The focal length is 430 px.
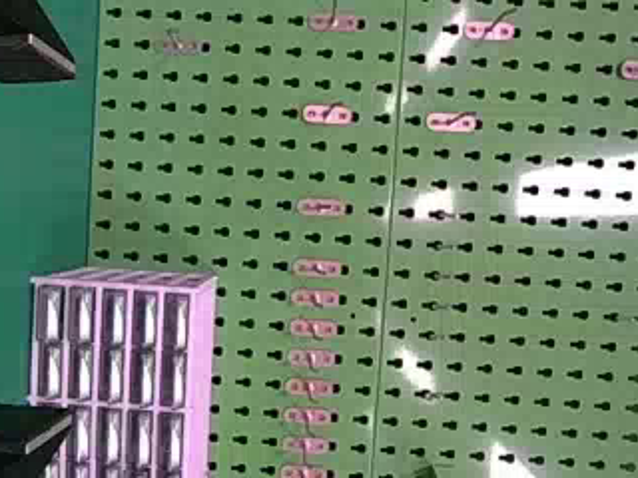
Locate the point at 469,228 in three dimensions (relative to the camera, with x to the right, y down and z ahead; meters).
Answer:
(0.243, -0.018, 0.723)

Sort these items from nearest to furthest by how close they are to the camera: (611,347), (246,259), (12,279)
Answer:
(12,279), (246,259), (611,347)

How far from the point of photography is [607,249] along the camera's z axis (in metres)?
0.74

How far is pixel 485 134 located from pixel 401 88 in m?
0.15

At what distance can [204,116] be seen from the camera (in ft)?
2.26

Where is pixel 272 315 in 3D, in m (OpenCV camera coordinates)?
(-0.079, 0.127, 0.709)

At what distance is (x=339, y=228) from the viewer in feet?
2.33

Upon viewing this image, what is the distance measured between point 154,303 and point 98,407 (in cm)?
16.2

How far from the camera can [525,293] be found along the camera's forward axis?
2.405ft

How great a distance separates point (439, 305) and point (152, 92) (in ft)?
1.94

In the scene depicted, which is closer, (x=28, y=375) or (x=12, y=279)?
(x=12, y=279)

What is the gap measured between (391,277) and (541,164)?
303 mm

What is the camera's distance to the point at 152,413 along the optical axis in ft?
1.81

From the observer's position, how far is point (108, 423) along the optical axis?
545 millimetres

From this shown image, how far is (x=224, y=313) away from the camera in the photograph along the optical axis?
704 mm

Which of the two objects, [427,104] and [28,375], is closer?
[28,375]

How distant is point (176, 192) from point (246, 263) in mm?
166

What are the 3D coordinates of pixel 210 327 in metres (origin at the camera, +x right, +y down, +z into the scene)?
(-0.172, 0.140, 0.665)

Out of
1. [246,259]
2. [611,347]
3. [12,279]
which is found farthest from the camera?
[611,347]

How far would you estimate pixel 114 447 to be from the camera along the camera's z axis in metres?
0.54

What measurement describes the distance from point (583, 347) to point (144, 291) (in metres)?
0.71

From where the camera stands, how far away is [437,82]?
710 mm
